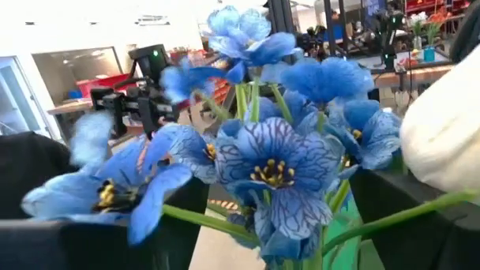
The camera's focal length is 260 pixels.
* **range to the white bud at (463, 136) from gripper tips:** 6.4 centimeters
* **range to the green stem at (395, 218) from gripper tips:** 4.8 centimeters
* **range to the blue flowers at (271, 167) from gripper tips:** 2.1 centimeters
